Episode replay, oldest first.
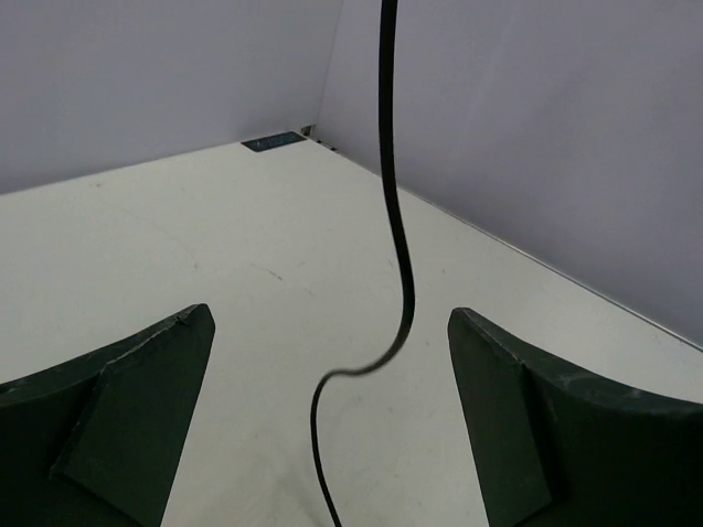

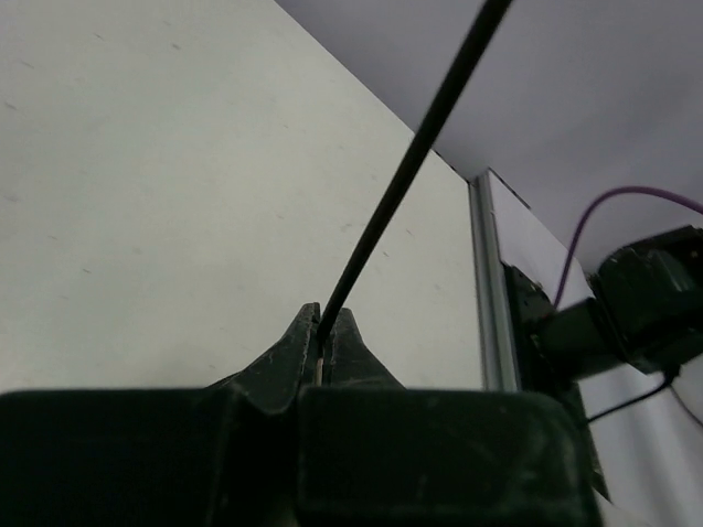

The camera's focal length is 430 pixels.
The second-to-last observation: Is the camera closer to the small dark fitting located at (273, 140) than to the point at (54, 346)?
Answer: Nope
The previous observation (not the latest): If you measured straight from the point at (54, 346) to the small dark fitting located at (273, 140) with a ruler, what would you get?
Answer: Estimated: 42.5 centimeters.
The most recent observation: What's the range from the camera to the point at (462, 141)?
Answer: The point at (462, 141) sits about 57.0 centimeters away.
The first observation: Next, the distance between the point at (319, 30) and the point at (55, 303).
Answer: 51.0 centimeters
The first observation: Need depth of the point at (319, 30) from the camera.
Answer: The camera is 62.3 centimeters from the point at (319, 30).
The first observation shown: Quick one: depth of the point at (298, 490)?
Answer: The camera is 25.4 centimeters from the point at (298, 490).
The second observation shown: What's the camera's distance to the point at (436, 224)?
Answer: 40.5 centimeters, roughly.
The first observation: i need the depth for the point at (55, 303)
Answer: I'd say 31.3 centimeters.
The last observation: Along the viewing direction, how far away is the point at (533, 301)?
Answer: 44.0 centimeters, roughly.
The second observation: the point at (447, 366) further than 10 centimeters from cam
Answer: Yep
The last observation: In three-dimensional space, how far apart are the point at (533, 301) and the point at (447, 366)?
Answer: The distance is about 18.8 centimeters.
